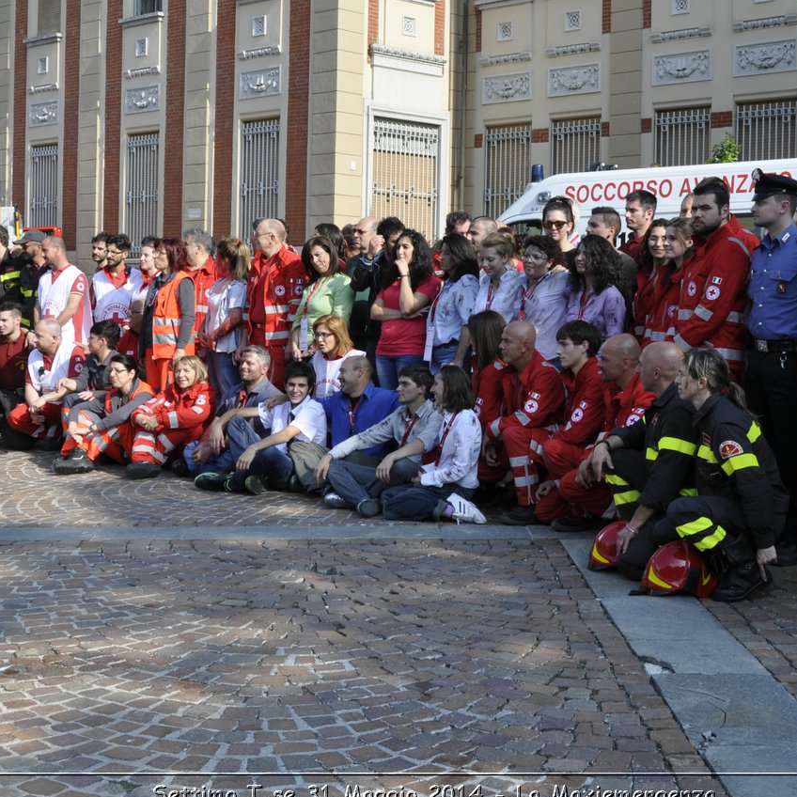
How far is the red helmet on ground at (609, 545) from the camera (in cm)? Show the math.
Edge pixels: (611, 521), (600, 570)
Actual size ≈ 27.9 cm
Apparent size = √((611 - 600)² + (570 - 521)²) = 50 px
Focal length ≈ 1310 px
Depth = focal length × actual size / apparent size = 1310 × 27.9 / 50 = 731.0 cm
